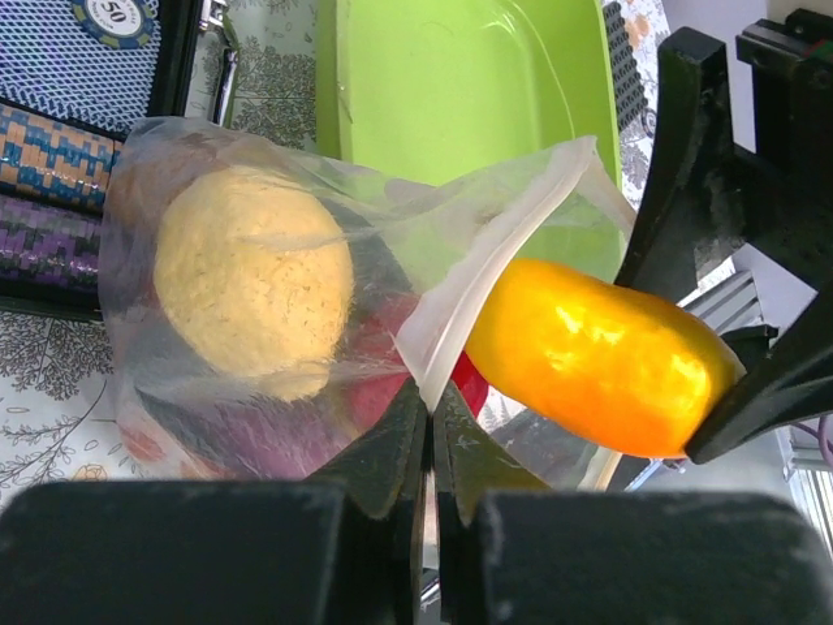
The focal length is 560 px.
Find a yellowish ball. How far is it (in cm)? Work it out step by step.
Position in the image: (254, 280)
Opposite edges: (241, 375), (265, 184)
Span in pixels = √((265 - 241)² + (375 - 184)²) = 193 px
True span ≈ 7.4 cm
Depth = focal length × true span / span in pixels = 560 × 7.4 / 193 = 21.5 cm
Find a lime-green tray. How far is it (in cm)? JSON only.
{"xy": [469, 78], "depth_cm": 49.0}
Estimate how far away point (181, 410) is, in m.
0.231
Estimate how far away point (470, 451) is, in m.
0.093
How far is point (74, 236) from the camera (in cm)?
26.9
